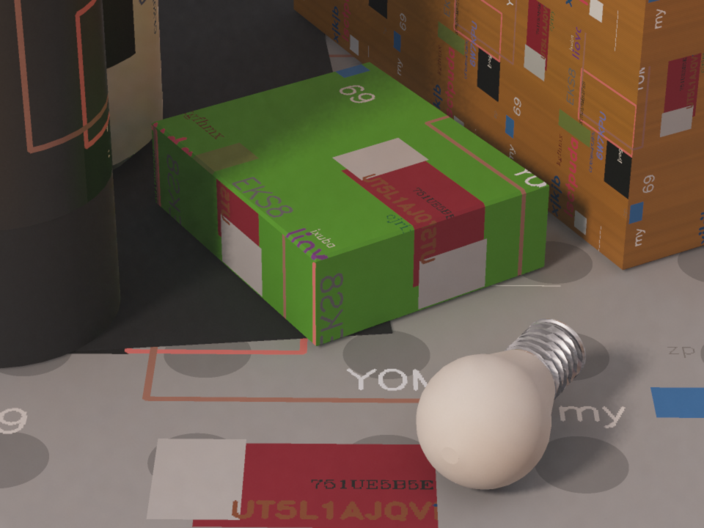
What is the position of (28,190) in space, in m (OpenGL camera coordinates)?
(-0.078, 0.018, -0.495)

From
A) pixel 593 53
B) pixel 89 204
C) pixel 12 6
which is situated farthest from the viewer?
pixel 593 53

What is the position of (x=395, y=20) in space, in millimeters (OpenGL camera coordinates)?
(14, 75, -638)

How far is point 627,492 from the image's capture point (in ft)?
1.567

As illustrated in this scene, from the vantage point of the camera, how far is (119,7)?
1.887 feet

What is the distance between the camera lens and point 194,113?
0.579m

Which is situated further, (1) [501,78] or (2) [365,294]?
(1) [501,78]

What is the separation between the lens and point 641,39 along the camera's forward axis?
52.3 cm

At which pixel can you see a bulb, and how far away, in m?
(498, 407), 0.460 m

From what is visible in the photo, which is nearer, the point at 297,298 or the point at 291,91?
the point at 297,298

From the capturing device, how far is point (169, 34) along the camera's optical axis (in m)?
0.686

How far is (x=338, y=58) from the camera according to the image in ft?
2.204

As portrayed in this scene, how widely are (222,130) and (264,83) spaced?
87 millimetres

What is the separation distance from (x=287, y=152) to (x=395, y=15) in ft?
0.312

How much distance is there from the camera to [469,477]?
46.5 cm

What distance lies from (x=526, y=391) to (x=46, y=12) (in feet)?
0.460

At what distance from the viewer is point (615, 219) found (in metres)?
0.555

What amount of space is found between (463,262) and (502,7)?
0.268 ft
